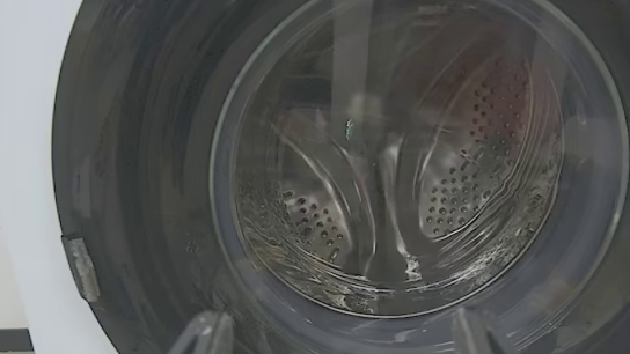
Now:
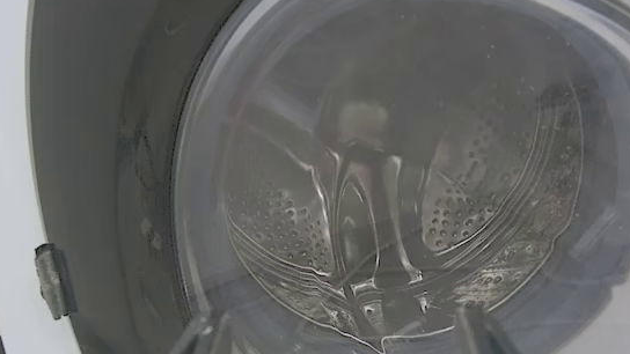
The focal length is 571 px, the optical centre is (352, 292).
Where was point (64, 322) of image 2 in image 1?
[88, 306]
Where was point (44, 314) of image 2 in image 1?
[73, 296]
